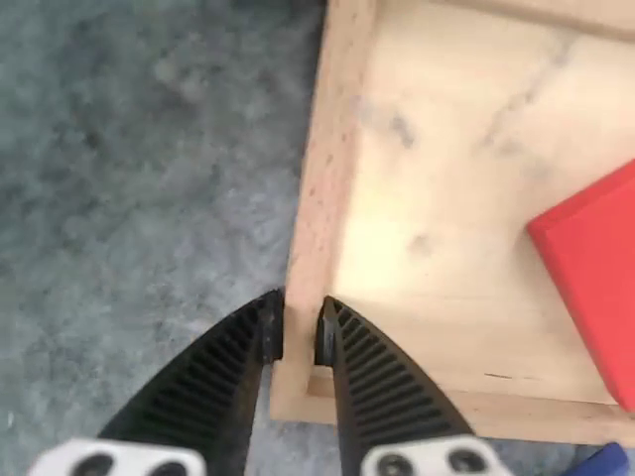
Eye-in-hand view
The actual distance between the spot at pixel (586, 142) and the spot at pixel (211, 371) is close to 4.7 in.
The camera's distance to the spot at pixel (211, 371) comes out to 3.8 in.
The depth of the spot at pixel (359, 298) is 5.4 in.
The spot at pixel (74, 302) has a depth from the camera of 4.7 in.
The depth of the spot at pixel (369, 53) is 4.6 in.
